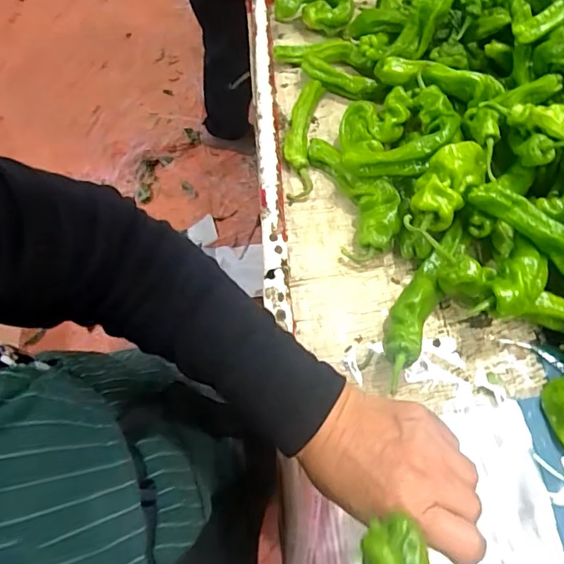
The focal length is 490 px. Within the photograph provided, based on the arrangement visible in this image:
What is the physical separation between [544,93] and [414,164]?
0.168 m

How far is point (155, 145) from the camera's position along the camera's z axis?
4.930ft

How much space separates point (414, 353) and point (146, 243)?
0.821ft

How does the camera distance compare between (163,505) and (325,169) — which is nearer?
(163,505)

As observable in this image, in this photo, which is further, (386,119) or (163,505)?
(386,119)

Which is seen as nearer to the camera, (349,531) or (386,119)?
(349,531)

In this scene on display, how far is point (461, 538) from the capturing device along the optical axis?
0.294 meters

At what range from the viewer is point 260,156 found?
56.8 cm

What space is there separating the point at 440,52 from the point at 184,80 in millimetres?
1260

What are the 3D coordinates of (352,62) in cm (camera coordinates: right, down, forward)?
(9.7, -30.6, 62.6)

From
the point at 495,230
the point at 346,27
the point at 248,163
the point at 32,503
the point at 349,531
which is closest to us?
the point at 32,503

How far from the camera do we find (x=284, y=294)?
50.4 cm

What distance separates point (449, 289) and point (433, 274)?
0.079ft

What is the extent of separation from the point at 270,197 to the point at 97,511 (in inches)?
13.20

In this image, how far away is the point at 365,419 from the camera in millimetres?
336

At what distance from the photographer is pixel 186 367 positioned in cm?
35.9

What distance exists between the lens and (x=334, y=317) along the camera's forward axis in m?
0.512

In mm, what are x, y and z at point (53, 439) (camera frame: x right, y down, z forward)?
(-104, 69, 268)

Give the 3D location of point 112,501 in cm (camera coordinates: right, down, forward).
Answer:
(-8.5, 11.0, 30.1)

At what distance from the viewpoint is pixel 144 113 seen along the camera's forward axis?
1.551 metres

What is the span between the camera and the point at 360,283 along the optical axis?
0.522 metres

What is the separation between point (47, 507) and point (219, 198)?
1257 millimetres

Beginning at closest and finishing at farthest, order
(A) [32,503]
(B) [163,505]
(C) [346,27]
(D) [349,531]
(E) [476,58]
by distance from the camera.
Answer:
(A) [32,503], (B) [163,505], (D) [349,531], (E) [476,58], (C) [346,27]
